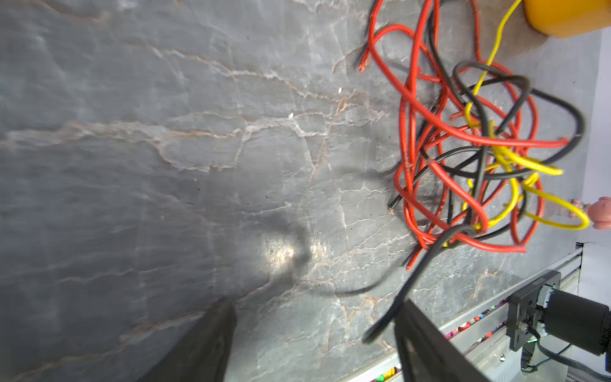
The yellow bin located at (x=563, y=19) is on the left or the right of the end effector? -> right
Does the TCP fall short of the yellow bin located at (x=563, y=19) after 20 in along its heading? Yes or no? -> no
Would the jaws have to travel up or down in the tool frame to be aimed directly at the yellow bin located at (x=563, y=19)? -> up
